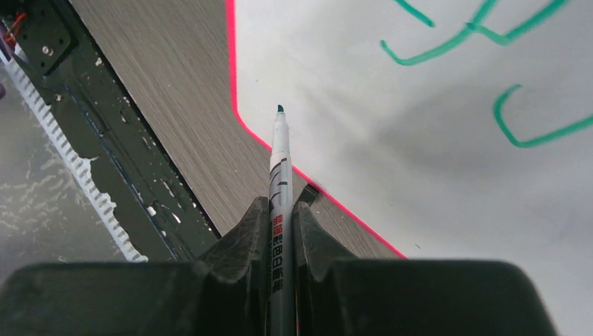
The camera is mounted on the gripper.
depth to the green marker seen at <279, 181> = 0.14 meters.
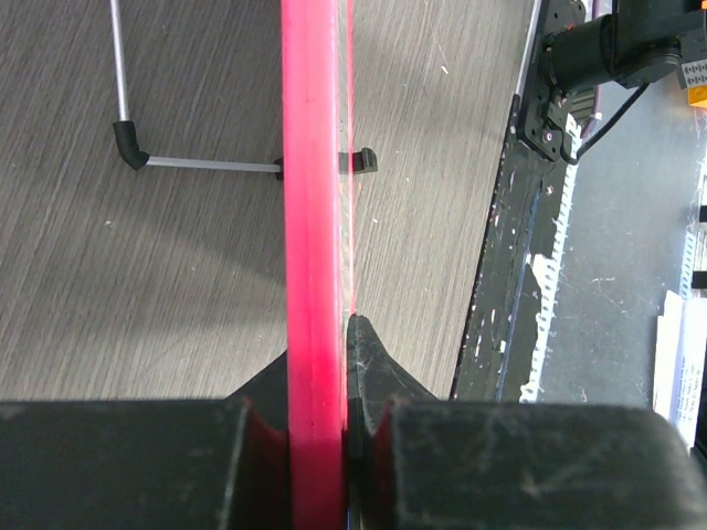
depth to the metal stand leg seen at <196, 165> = 0.28 meters.
